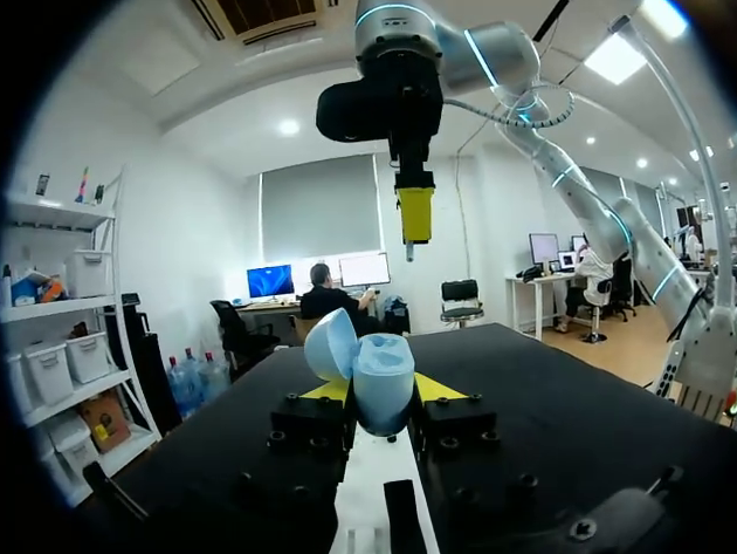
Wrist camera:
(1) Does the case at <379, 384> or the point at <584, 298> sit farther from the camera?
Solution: the point at <584, 298>
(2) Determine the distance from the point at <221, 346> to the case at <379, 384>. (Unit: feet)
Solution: 9.5 ft
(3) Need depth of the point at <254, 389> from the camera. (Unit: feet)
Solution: 1.3 ft
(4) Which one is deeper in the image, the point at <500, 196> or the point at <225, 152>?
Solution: the point at <500, 196>
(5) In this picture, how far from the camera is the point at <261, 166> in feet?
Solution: 9.3 ft
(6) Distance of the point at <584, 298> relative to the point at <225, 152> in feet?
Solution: 13.6 ft
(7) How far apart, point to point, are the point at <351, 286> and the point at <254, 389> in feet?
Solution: 7.6 ft
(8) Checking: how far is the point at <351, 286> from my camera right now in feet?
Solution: 8.9 ft
